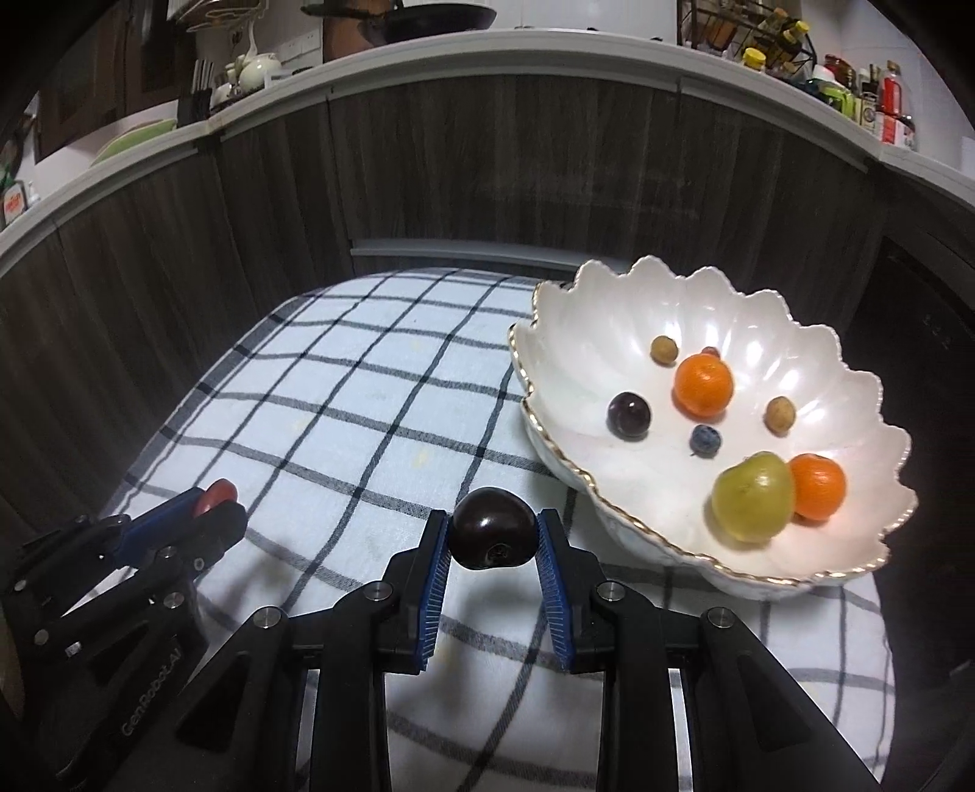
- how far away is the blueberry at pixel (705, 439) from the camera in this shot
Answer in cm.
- That's 20.8cm.
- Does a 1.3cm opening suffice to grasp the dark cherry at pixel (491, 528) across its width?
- no
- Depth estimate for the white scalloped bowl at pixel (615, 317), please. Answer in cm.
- 28.5cm from the camera.
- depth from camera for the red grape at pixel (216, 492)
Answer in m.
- Approximately 0.130m.
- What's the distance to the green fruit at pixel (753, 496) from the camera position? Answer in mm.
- The green fruit at pixel (753, 496) sits about 147mm away.
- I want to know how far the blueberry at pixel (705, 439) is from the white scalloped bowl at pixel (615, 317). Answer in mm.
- About 127mm apart.
